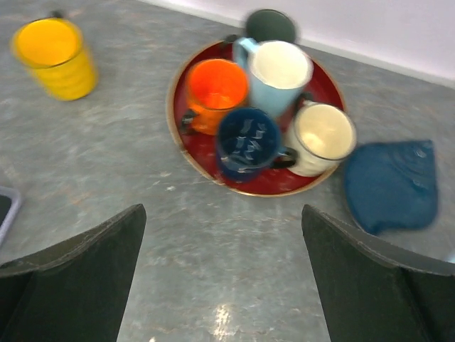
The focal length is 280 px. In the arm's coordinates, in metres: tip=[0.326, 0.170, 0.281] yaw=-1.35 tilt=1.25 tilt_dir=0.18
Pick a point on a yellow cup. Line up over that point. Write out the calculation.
Yellow cup: pixel (53, 57)
Spot straight below the gripper: (206, 255)
Error right in the picture ≈ -0.248 m
Error up in the picture ≈ 0.296 m
Picture right, in the arm's axes = (cos(yaw), sin(yaw)) = (cos(-1.35), sin(-1.35)) = (0.219, -0.976)
Picture up, in the arm's axes = (-sin(yaw), cos(yaw)) = (0.976, 0.219)
Move = error right · picture right + error up · picture up = -0.248 · (0.219, -0.976) + 0.296 · (0.976, 0.219) = (0.235, 0.307) m
Target = tip + move = (0.326, 0.170) + (0.235, 0.307) = (0.561, 0.477) m
Distance to move = √(0.235² + 0.307²) = 0.387 m
Lined up to begin with (within 0.02 m)? 0.387 ≥ 0.02, so no
